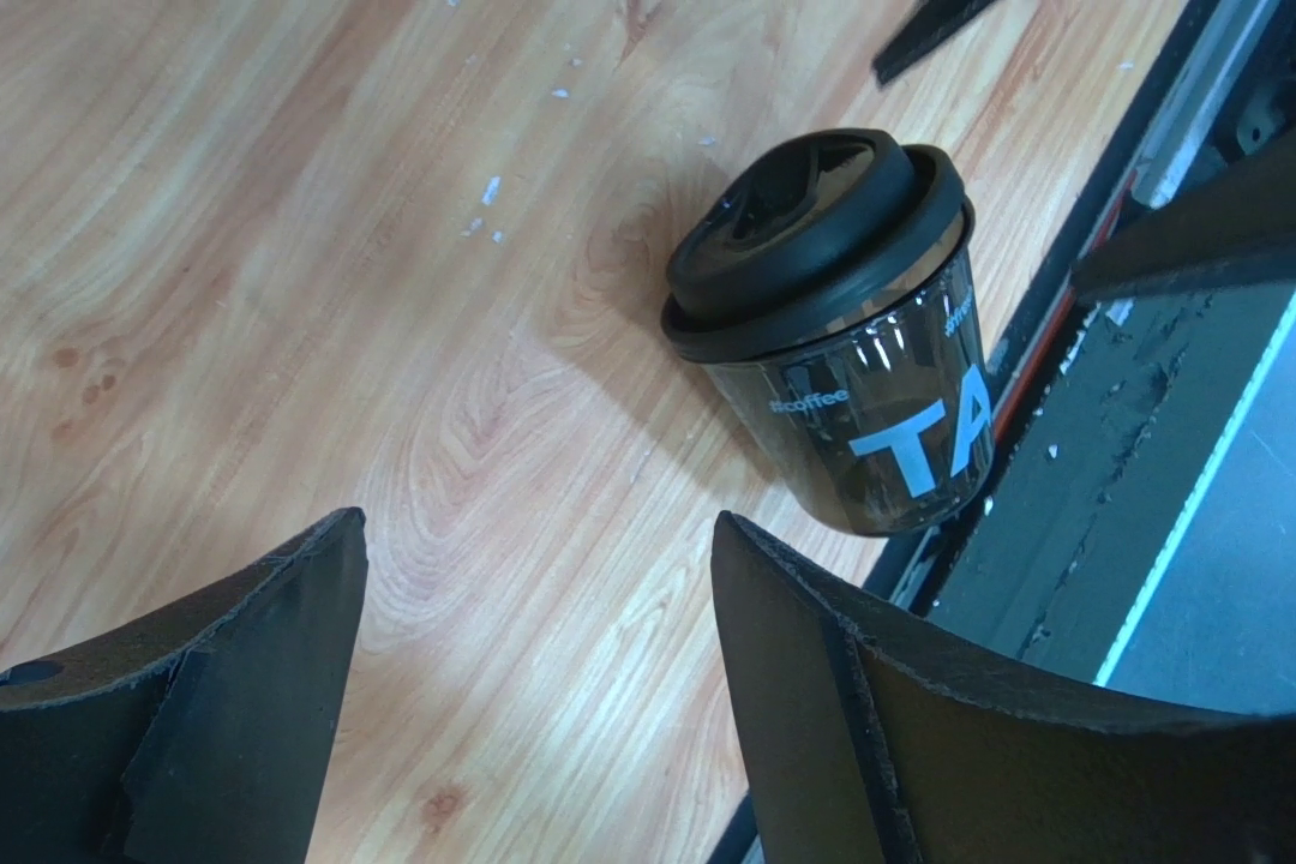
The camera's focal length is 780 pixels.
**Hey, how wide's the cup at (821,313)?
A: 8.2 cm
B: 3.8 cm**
A

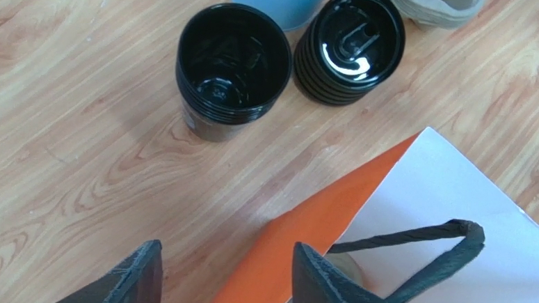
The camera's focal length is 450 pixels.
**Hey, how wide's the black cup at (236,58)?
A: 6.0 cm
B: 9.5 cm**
B

